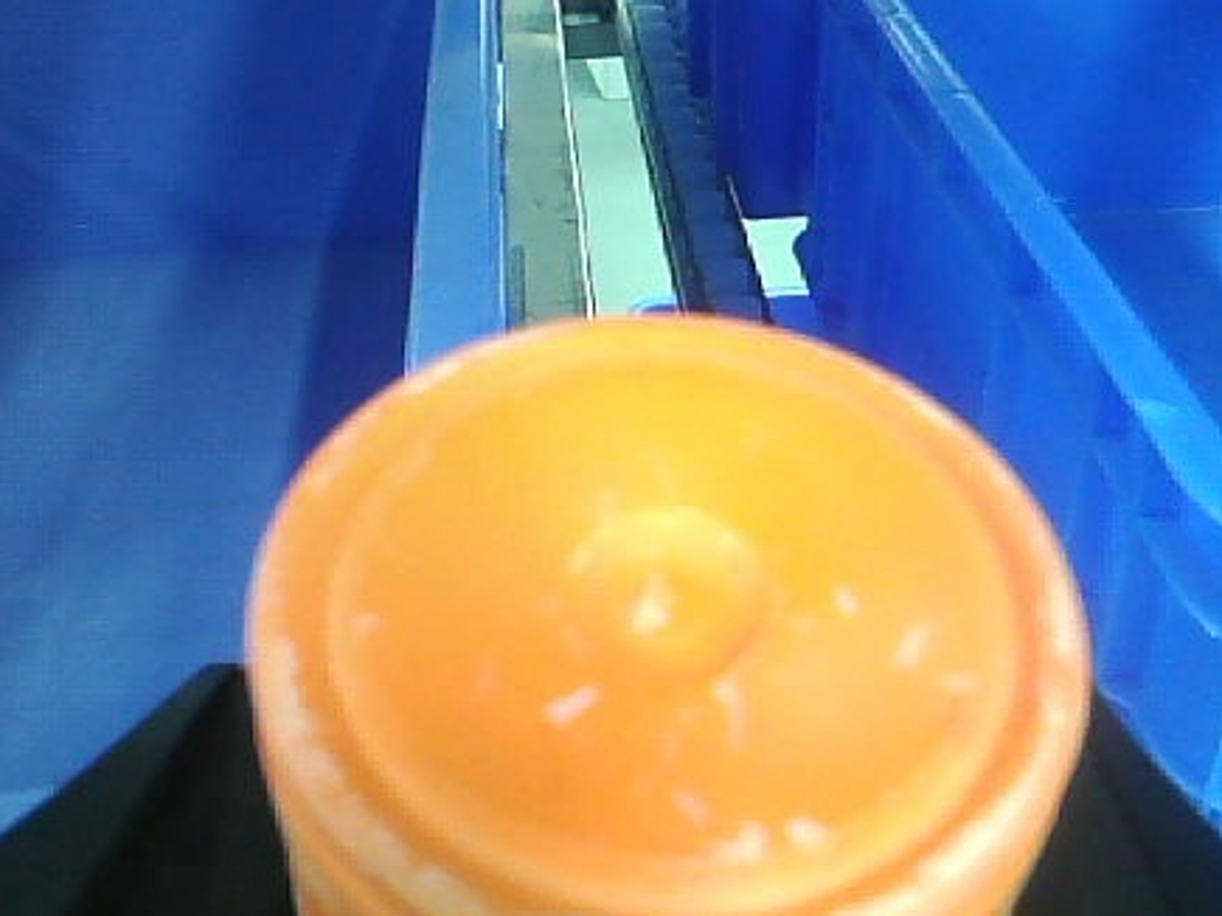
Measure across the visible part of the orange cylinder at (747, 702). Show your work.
Real span ≈ 4.9 cm
Edge pixels: (254, 702), (1088, 702)
Span in the image = 1088 - 254 = 834 px
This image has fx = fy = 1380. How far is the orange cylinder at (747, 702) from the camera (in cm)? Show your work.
Depth = focal length · real span / span in the image = 1380 · 4.9 / 834 = 8.1 cm
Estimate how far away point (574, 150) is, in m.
0.69
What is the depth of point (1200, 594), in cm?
27.3
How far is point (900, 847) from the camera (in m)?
0.07
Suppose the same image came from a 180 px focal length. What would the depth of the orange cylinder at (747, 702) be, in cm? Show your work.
Depth = focal length · real span / span in the image = 180 · 4.9 / 834 = 1.1 cm
